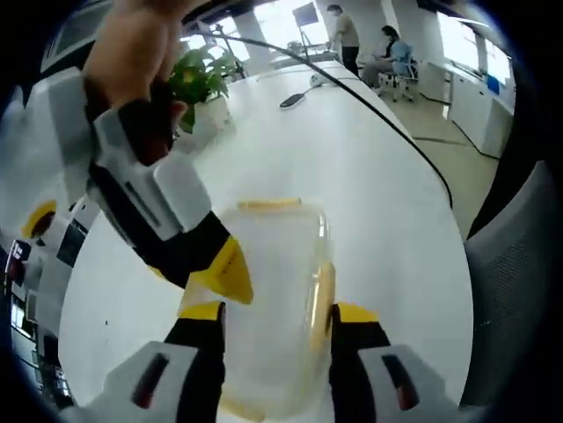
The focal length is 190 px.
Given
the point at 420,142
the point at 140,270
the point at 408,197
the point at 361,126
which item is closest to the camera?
the point at 408,197

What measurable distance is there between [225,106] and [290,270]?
48.2cm

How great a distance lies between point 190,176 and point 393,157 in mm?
316

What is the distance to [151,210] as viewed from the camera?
0.216ft

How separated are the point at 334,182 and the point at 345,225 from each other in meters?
0.076

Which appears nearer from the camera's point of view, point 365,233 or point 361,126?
point 365,233

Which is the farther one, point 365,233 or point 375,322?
point 365,233

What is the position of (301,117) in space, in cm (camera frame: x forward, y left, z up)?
(42.7, -5.6, 25.8)

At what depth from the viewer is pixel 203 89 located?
38.3 cm

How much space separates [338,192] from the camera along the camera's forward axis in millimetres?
252

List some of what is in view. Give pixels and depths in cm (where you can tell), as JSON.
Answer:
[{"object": "potted plant", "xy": [201, 79], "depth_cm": 35.3}, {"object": "yellow latch", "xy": [269, 204]}, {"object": "clear plastic food container", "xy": [268, 300]}, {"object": "white table", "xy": [378, 175], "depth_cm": 25.0}]

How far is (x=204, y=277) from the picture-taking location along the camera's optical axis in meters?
0.088

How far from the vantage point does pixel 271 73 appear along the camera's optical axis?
1056 millimetres

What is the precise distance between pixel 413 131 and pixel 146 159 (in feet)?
7.920

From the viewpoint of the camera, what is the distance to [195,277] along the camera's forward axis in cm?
9.0

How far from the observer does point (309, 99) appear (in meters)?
0.506

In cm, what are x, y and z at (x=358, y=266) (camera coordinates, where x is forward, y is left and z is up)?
(18.5, -8.6, -5.2)

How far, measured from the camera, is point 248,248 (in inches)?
9.33
